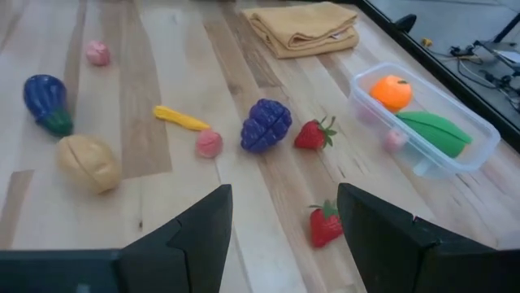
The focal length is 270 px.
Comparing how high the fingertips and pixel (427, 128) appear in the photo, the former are lower.
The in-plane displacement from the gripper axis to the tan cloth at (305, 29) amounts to 6.5 centimeters to the right and 8.6 centimeters up.
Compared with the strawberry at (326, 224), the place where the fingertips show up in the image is higher.
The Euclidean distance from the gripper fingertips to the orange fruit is 31.5 centimeters.
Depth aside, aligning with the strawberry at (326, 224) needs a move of 4.7 centimeters to the right and 8.8 centimeters down.
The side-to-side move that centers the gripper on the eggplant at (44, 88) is 22.6 centimeters to the left.
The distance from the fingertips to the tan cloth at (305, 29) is 40.5 centimeters.
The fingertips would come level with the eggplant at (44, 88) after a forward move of 16.8 centimeters.
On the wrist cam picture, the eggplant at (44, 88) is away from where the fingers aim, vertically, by 2.0 centimeters up.
